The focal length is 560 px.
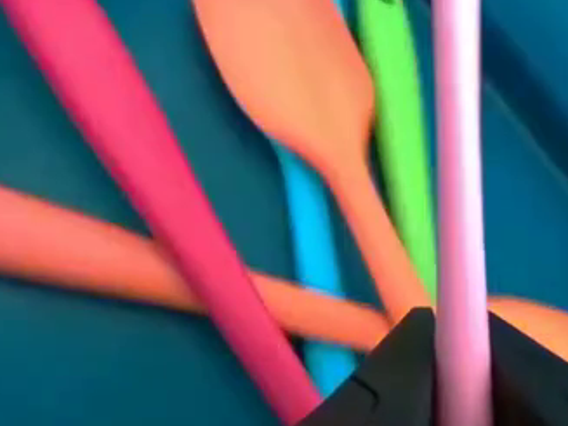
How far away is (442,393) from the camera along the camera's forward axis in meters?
0.077

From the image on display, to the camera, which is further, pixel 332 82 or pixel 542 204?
pixel 542 204

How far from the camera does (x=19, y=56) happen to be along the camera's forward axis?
0.469 feet

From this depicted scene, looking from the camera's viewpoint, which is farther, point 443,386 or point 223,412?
point 223,412

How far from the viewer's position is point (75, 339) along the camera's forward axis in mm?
130

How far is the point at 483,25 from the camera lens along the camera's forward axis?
0.178 metres

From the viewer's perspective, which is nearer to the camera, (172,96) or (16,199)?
(16,199)

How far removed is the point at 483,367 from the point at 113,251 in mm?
80

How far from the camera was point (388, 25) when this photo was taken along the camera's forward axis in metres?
0.170

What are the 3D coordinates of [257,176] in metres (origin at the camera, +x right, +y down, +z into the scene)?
(-0.006, -0.010, 0.154)

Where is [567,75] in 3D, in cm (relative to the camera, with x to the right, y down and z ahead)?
(9.0, -4.4, 16.7)

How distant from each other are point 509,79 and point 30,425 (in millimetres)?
165

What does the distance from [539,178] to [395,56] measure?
0.066 m

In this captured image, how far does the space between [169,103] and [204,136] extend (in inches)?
0.46

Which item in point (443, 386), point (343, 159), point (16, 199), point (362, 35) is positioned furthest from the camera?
point (362, 35)

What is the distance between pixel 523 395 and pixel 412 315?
0.033m

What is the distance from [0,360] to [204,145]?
0.066m

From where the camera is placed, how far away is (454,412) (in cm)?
7.5

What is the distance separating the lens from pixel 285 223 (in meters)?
0.153

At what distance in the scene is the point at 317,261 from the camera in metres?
0.146

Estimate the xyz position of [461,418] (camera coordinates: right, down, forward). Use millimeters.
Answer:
(24, 28, 74)

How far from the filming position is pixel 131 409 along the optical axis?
13.0cm

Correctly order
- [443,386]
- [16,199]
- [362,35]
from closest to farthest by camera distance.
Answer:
[443,386], [16,199], [362,35]
